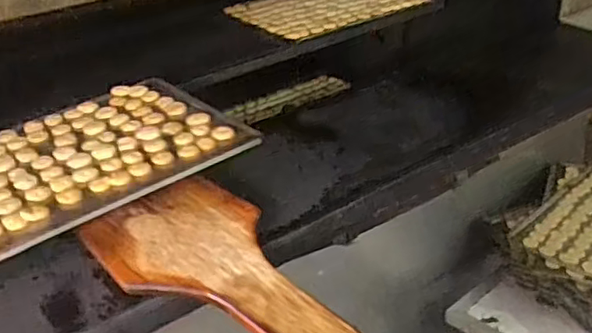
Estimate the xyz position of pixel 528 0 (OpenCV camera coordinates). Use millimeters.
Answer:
(563, -403, 1527)

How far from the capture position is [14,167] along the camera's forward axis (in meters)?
0.889

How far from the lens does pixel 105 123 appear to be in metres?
0.998

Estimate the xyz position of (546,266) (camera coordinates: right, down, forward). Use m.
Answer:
(0.511, 0.204, 1.287)

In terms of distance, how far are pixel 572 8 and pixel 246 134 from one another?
0.960 metres

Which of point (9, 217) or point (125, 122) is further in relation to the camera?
point (125, 122)

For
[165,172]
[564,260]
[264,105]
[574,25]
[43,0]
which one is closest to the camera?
[43,0]

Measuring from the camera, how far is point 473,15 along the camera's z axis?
161.3 centimetres

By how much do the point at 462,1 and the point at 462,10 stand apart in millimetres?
23

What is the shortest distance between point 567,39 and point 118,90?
1.052 meters

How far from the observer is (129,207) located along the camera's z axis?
798mm

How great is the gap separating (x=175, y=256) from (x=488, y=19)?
1187 mm

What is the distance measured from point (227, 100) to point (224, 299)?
4.503 ft

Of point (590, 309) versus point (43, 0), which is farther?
point (590, 309)

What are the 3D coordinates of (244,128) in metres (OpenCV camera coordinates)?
(-0.079, -0.058, 0.944)

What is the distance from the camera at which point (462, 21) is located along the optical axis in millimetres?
1638

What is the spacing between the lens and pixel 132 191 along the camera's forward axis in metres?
0.823

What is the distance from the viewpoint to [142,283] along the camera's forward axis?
68.4 cm

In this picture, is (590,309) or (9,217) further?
(590,309)

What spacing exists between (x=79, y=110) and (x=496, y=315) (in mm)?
982

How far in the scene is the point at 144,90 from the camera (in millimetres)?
1095

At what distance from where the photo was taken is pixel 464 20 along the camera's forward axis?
1.631 metres

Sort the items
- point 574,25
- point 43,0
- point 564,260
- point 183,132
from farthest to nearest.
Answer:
point 574,25
point 564,260
point 183,132
point 43,0
